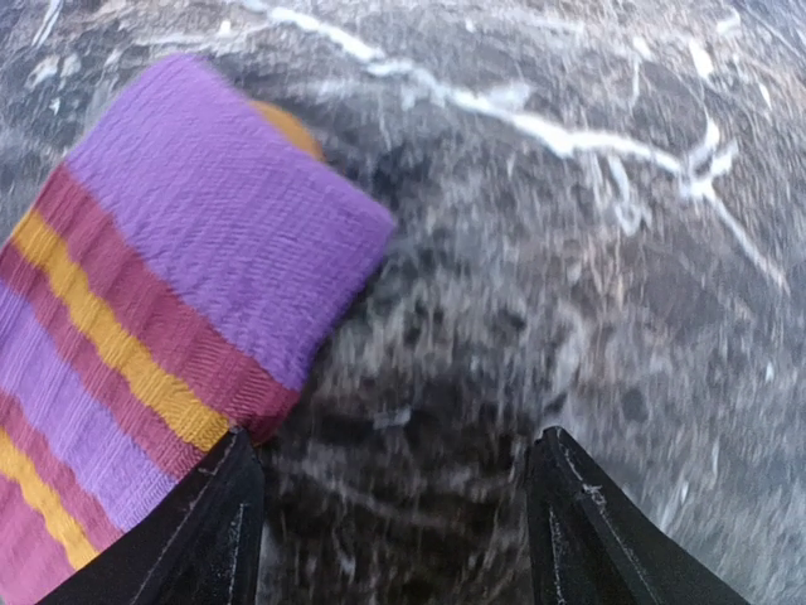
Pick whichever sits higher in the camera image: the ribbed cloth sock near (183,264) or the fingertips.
the ribbed cloth sock near (183,264)
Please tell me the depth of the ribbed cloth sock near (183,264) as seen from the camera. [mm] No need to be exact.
~81 mm
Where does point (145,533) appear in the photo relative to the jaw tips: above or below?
below
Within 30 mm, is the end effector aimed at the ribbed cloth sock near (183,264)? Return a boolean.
false
